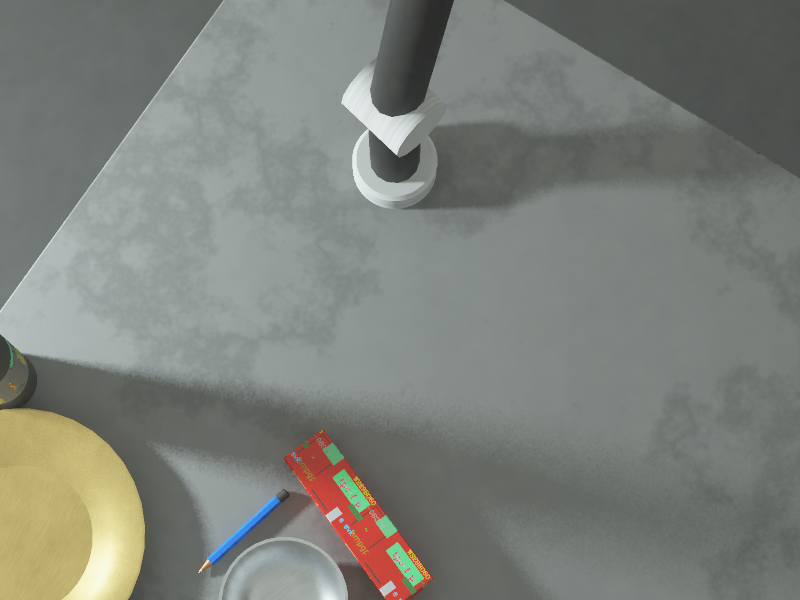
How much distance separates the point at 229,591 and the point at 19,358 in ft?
0.964

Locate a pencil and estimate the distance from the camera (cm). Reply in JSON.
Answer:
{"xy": [245, 529], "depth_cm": 160.4}

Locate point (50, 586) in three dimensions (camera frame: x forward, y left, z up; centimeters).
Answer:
(159.7, 33.2, -27.2)

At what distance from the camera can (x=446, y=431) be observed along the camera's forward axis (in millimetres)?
1635

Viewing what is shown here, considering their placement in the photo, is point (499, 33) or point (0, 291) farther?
point (0, 291)

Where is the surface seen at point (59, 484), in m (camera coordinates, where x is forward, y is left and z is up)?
(1.619, 0.327, -0.177)

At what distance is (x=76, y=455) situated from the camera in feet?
5.302

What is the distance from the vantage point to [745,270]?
65.78 inches

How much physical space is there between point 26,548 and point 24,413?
12.9cm

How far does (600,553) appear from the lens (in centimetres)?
160.8

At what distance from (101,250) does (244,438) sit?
0.238 meters

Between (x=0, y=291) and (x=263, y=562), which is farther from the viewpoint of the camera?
(x=0, y=291)

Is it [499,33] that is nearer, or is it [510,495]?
[510,495]

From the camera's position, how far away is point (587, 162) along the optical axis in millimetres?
1696

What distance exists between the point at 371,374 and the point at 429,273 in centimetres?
11.7

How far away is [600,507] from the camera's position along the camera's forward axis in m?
1.618

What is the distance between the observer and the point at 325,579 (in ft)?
5.223

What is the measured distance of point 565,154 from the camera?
169.7cm
